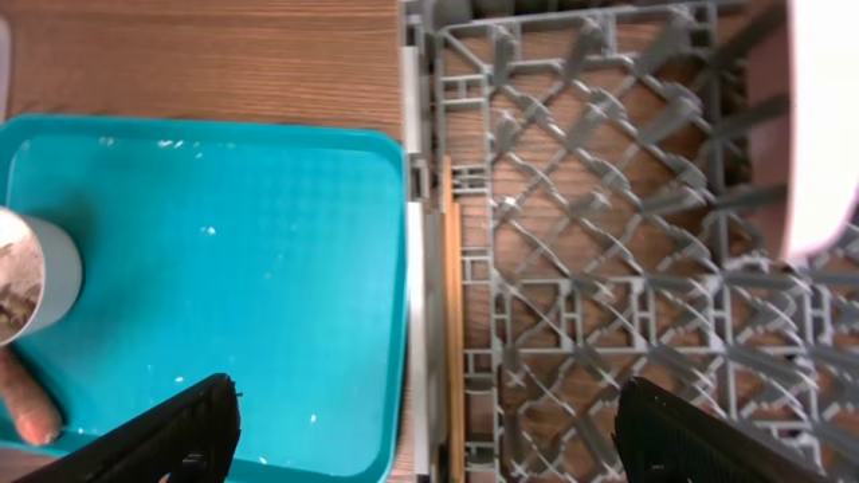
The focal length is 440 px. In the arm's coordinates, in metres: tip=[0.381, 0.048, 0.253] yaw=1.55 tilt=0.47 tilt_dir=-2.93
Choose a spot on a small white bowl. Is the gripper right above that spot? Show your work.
Small white bowl: pixel (58, 263)
Where the gripper would land: (464, 295)
Gap right in the image ≈ -0.347 m
Gap up in the image ≈ 0.021 m
Image right, in the arm's axes = (cos(yaw), sin(yaw)) = (cos(1.55), sin(1.55)) = (0.021, 1.000)
Image up, in the arm's axes = (-sin(yaw), cos(yaw)) = (-1.000, 0.021)
Move = gap right × image right + gap up × image up = -0.347 × (0.021, 1.000) + 0.021 × (-1.000, 0.021) = (-0.028, -0.347) m
Target = tip + move = (0.381, 0.048) + (-0.028, -0.347) = (0.353, -0.299) m
Distance to move = √((-0.028)² + (-0.347)²) = 0.348 m
Lined up (within 0.02 m)? 0.348 ≥ 0.02, so no
